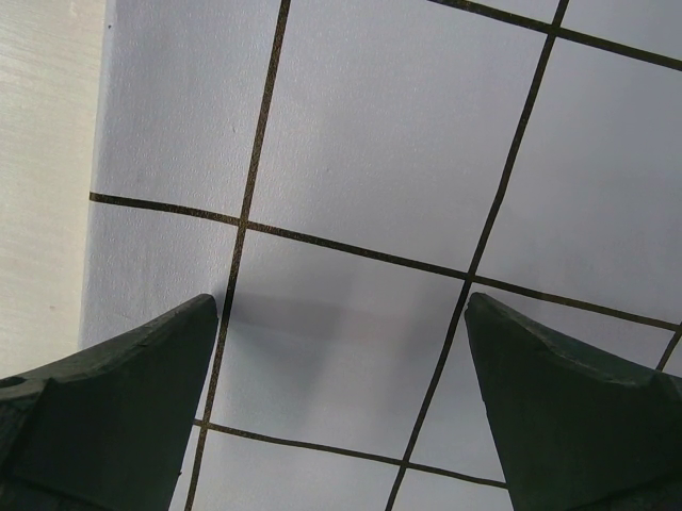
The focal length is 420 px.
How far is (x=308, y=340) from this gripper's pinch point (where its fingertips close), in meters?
0.021

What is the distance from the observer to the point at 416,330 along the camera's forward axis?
0.157m

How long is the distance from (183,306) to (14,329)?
85 mm

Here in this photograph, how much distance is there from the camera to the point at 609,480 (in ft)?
0.235

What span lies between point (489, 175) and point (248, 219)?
3.32 inches

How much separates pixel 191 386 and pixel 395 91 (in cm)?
11.3

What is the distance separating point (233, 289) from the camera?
0.153 metres

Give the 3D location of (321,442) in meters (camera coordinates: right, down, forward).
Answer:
(-0.009, 0.077, 0.170)

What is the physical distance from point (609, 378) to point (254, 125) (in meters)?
0.120

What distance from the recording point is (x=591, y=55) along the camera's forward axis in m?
0.131

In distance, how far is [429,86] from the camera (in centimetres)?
13.4

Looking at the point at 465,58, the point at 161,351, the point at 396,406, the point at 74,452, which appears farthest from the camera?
the point at 396,406

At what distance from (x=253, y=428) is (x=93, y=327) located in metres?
0.074

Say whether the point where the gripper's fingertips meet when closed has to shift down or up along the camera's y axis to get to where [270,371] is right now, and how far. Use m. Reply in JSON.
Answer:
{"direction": "down", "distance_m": 0.028}

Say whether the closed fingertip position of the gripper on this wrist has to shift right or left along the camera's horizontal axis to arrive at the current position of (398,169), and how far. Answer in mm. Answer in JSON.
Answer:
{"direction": "right", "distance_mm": 20}

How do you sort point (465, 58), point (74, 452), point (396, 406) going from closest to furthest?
point (74, 452), point (465, 58), point (396, 406)

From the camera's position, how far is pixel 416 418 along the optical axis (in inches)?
6.57

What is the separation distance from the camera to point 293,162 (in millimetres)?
141

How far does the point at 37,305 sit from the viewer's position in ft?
0.512

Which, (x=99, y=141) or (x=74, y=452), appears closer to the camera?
(x=74, y=452)

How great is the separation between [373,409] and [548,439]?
0.278ft

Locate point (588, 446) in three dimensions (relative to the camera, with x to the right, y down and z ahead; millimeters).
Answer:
(45, 35, 76)

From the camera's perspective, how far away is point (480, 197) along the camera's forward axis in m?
0.143

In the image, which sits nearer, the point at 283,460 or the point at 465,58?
the point at 465,58

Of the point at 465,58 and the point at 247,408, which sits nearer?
the point at 465,58

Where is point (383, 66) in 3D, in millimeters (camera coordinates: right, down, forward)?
(12, -60, 133)

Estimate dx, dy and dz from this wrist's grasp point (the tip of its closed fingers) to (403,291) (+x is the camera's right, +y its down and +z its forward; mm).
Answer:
(23, -4, 3)
